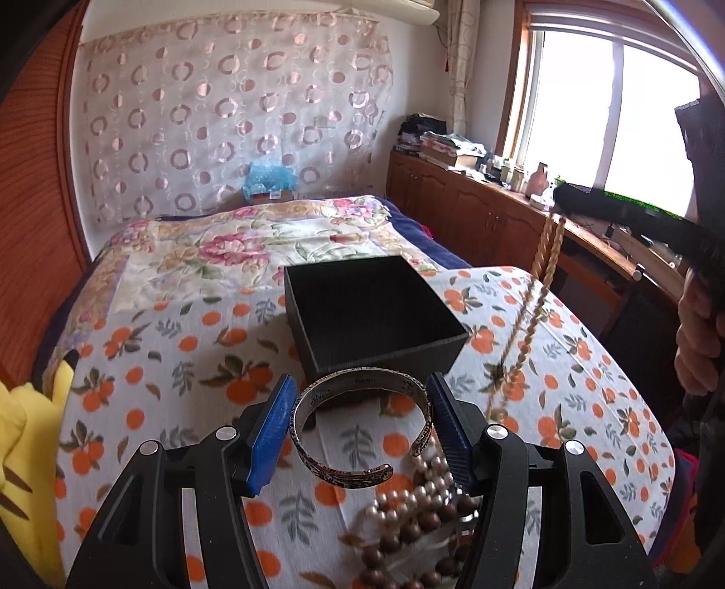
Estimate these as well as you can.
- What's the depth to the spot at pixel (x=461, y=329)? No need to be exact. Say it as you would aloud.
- Twenty-two centimetres
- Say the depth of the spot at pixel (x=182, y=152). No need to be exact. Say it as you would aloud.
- One hundred thirty-six centimetres
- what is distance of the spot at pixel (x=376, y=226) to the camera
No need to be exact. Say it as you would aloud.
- One hundred twenty-six centimetres
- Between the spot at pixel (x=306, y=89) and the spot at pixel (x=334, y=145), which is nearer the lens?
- The spot at pixel (x=306, y=89)
